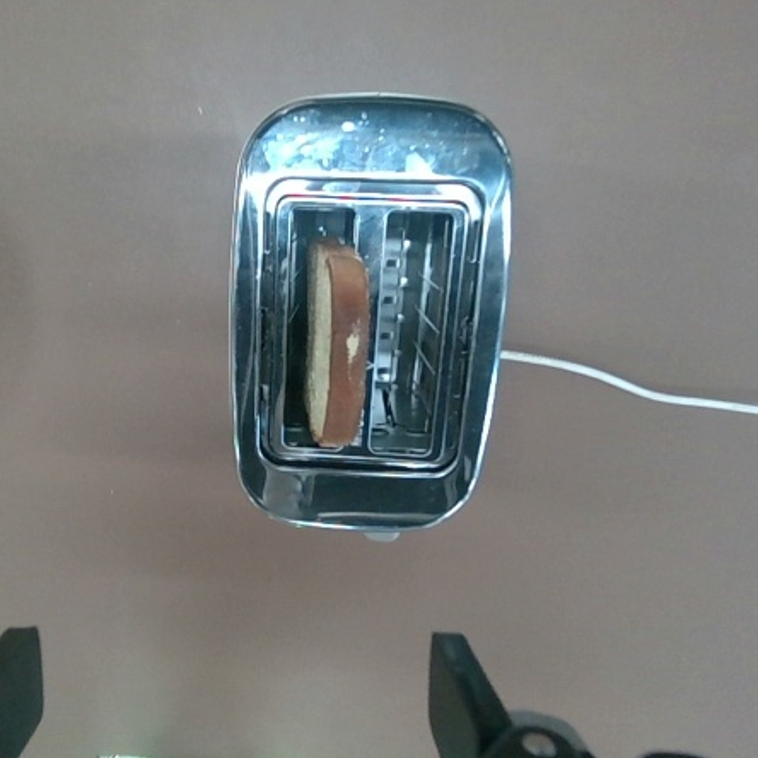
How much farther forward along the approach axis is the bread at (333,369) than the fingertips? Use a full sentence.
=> The forward offset of the bread at (333,369) from the gripper's fingertips along the tool axis is 171 mm.
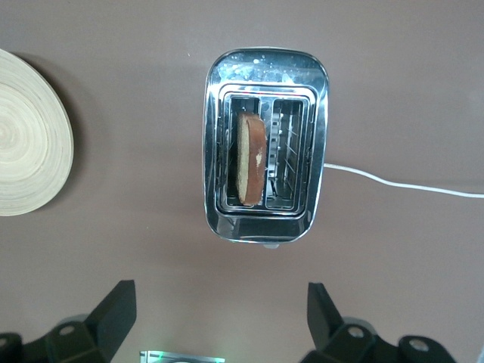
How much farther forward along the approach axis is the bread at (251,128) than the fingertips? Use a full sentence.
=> The forward offset of the bread at (251,128) from the gripper's fingertips along the tool axis is 161 mm.
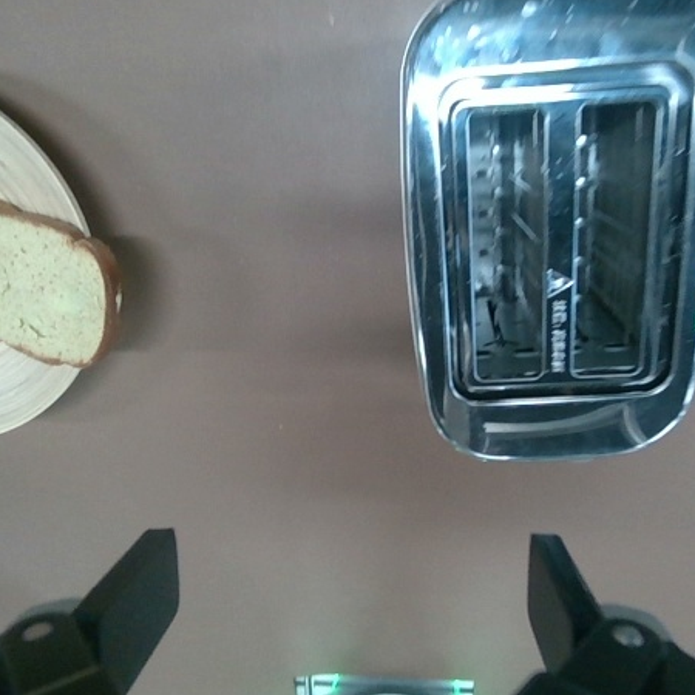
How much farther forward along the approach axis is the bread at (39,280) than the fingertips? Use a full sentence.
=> The forward offset of the bread at (39,280) from the gripper's fingertips along the tool axis is 306 mm.
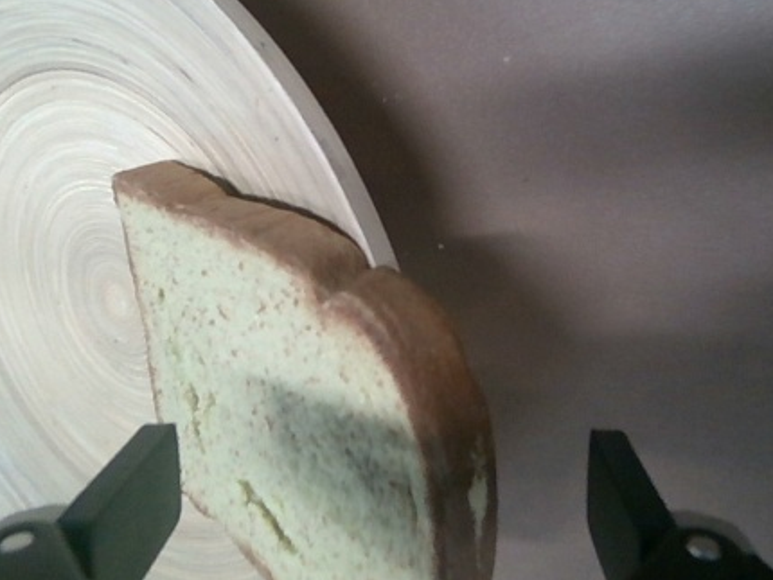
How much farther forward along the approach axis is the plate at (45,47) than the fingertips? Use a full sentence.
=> The forward offset of the plate at (45,47) from the gripper's fingertips along the tool axis is 85 mm.
